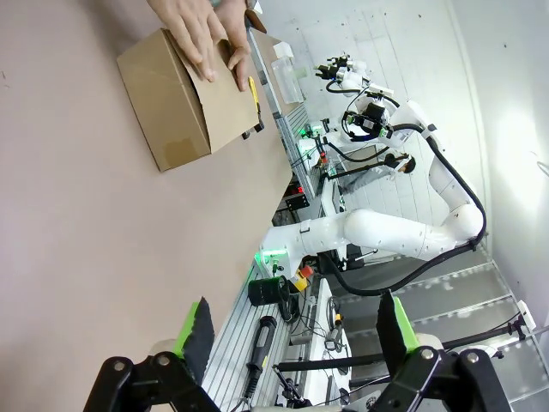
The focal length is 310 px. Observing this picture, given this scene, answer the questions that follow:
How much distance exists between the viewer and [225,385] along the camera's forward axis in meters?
0.645

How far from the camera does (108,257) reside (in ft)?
0.976

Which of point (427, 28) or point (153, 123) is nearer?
point (153, 123)

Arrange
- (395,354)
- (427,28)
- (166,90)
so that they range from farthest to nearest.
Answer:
(427,28)
(166,90)
(395,354)

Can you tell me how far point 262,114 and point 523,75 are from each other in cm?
224.1

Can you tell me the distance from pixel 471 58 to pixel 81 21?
3.499 meters

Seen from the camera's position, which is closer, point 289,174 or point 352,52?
point 289,174

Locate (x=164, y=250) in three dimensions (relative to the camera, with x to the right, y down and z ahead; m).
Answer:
(-0.146, 0.051, 0.388)

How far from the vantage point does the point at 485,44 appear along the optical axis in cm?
211.5

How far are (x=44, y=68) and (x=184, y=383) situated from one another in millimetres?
339

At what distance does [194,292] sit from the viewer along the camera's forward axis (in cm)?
42.5

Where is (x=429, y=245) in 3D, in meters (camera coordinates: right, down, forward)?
(0.440, 0.097, 0.815)

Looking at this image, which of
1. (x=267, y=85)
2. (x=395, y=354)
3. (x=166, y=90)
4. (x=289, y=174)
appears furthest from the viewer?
(x=267, y=85)

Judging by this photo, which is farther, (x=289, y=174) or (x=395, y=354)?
(x=289, y=174)

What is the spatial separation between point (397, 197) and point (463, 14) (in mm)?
2284

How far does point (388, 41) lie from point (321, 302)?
2.838 metres

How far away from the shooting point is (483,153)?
305.4 cm

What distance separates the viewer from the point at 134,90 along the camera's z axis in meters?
0.371

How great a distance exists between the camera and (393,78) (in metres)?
2.951

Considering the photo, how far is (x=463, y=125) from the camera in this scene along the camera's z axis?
2.984 metres

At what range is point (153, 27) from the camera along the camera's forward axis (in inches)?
17.74

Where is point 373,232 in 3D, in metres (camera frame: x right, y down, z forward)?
(0.278, 0.059, 0.856)

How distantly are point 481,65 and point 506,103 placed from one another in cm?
52.3
